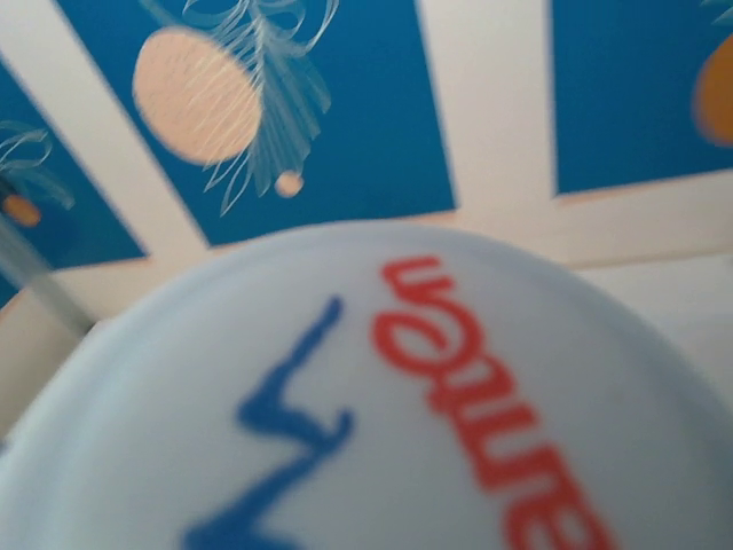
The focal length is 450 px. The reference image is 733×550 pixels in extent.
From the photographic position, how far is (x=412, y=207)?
635mm

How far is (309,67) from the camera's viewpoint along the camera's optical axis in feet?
1.728

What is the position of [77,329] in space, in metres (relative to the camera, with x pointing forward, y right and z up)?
(0.938, -0.604, -0.114)

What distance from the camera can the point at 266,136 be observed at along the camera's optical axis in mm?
598

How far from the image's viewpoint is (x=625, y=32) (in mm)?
450

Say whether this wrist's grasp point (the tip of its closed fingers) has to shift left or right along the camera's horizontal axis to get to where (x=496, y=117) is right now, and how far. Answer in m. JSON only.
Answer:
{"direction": "right", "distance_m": 0.155}

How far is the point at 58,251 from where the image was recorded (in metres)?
0.827

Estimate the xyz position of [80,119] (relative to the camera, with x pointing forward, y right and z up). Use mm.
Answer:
(627, -399, 219)

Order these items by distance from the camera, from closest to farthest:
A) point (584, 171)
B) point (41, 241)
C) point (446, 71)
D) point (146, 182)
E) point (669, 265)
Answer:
point (446, 71) → point (584, 171) → point (669, 265) → point (146, 182) → point (41, 241)

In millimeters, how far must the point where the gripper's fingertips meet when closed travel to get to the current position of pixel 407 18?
491

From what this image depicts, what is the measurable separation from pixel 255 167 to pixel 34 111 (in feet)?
1.064

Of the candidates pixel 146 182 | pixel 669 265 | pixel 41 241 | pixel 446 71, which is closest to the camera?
pixel 446 71

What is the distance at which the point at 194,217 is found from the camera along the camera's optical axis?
2.343ft

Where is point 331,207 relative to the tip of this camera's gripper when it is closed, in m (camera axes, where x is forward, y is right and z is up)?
(0.564, -0.049, 0.131)

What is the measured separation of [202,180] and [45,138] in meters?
0.241

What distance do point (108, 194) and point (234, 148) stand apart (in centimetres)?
25.2

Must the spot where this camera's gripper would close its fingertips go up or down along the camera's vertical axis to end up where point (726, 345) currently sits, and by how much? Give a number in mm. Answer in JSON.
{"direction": "down", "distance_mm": 45}

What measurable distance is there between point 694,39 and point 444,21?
24.8cm

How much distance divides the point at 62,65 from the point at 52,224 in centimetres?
31.4

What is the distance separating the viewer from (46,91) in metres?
0.607

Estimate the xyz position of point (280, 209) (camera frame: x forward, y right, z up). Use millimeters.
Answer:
(675, -126, 99)

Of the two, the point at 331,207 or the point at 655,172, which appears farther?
the point at 331,207

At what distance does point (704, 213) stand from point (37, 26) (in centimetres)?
86.7

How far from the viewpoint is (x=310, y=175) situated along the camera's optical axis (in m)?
0.628

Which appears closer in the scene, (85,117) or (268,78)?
(268,78)

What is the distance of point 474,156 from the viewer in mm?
568

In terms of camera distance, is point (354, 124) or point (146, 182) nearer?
point (354, 124)
